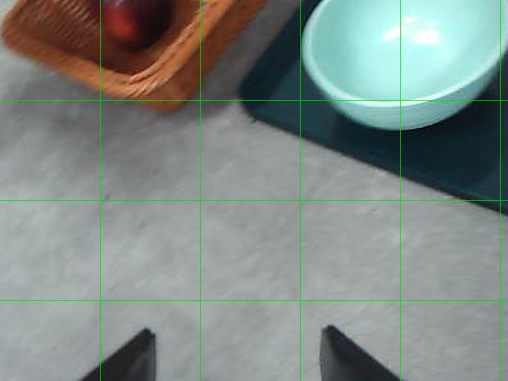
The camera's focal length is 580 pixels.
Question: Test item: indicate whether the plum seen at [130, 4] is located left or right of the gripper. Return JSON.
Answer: {"value": "left"}

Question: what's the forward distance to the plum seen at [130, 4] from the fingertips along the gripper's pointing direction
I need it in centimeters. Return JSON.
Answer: {"value_cm": 38.4}

